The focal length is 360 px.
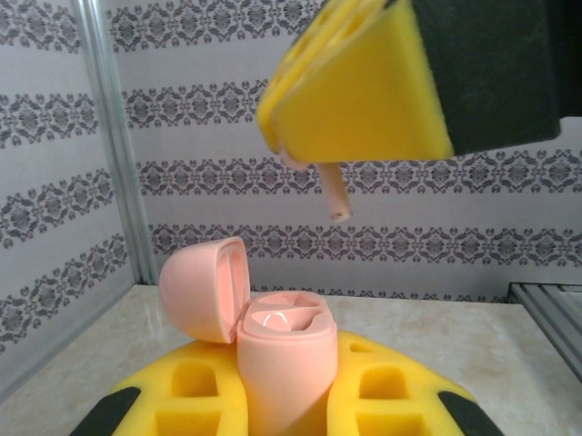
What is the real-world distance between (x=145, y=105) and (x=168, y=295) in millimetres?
680

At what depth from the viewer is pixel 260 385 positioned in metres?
0.064

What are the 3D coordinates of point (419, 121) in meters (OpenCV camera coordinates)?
(0.029, -0.021, 0.076)

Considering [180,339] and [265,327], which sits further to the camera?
[180,339]

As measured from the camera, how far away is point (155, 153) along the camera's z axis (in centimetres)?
69.7

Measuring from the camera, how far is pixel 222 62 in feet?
2.005

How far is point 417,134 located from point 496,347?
1.714ft

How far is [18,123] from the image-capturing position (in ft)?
1.675

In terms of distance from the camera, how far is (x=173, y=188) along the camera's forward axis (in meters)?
0.714

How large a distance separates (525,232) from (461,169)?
0.519 feet

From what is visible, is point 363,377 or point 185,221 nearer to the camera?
point 363,377

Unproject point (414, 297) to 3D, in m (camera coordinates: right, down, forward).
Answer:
(0.248, 0.147, 0.685)

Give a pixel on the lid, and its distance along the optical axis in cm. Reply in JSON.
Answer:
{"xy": [205, 291], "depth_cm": 6.7}

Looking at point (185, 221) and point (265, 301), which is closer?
point (265, 301)

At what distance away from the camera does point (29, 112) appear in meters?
0.526

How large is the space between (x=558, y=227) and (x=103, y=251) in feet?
2.661

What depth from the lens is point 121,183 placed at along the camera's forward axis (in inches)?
27.81

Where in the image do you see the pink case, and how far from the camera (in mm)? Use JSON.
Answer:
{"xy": [284, 350], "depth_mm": 62}

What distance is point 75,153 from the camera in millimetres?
611
